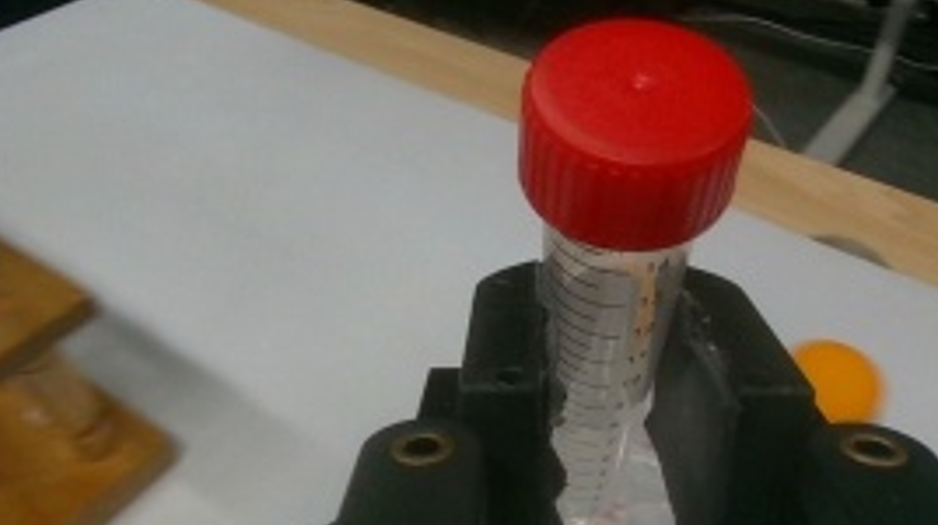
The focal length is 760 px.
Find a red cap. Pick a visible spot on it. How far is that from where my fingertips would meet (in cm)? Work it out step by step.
Where the fingertips would meet: at (587, 333), depth ≈ 11.2 cm
Red cap: at (635, 134), depth ≈ 5.5 cm
Ahead = object depth - fingertip depth = 5.5 - 11.2 = -5.7 cm
Right of the fingertips ≈ -0.1 cm
Down from the fingertips ≈ -1.8 cm
Straight-line distance = sqrt(ahead^2 + right^2 + down^2) = sqrt((-5.7)^2 + (-0.1)^2 + (-1.8)^2) = 6.0 cm
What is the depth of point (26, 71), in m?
0.48
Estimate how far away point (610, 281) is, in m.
0.07
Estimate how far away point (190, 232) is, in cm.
37.2
